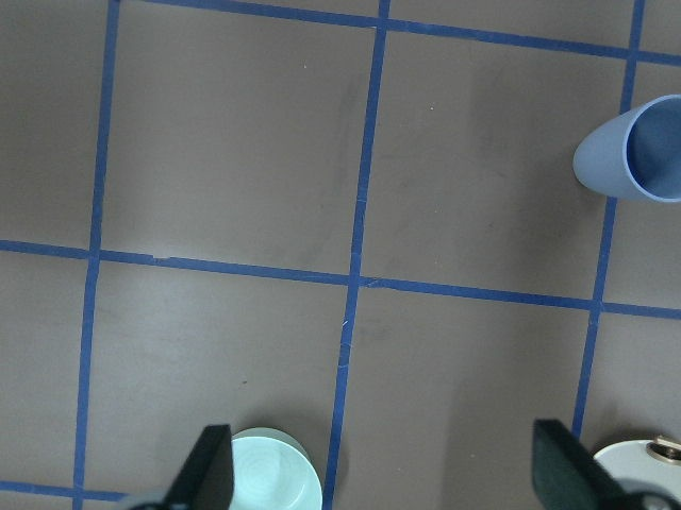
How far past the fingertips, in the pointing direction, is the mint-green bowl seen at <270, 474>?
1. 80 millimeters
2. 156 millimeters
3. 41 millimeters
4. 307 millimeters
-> 4
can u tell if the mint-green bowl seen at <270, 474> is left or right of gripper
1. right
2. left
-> 2
